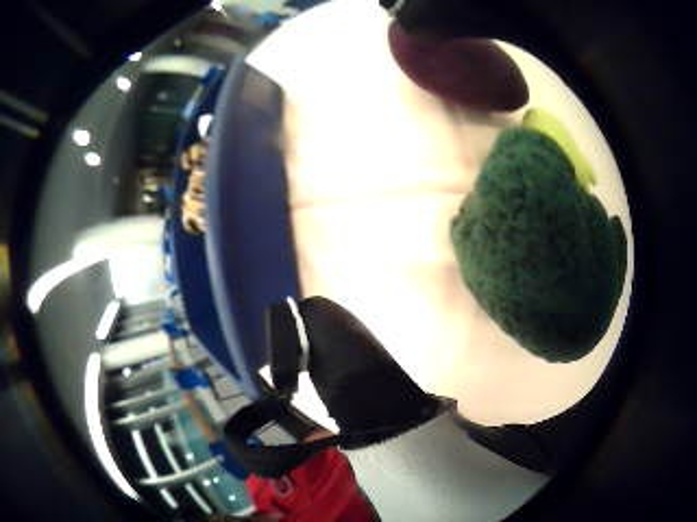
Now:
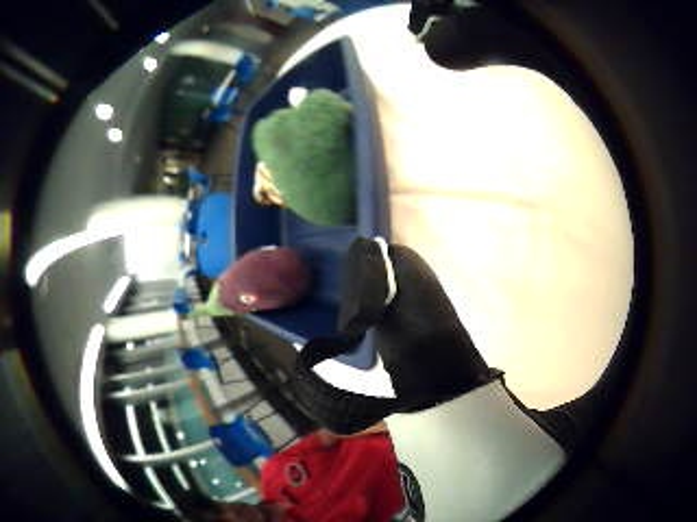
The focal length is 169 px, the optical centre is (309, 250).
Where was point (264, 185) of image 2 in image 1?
[189, 215]
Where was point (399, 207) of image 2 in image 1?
[301, 225]
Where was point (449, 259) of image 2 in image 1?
[357, 279]
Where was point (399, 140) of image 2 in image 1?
[300, 149]
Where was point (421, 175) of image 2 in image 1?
[319, 185]
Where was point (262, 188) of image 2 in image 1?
[188, 217]
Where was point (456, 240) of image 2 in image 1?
[362, 256]
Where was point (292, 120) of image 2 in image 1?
moved
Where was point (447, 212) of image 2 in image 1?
[349, 224]
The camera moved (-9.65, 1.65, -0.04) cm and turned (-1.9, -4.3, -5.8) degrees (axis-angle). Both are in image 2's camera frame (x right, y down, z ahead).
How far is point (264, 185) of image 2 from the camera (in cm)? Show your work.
In image 1: (189, 215)
Lens distortion: too large to triangulate
Estimated depth ≈ 23.6 cm
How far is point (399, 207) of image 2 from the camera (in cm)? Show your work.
In image 1: (301, 225)
Lens distortion: too large to triangulate
Estimated depth ≈ 17.8 cm
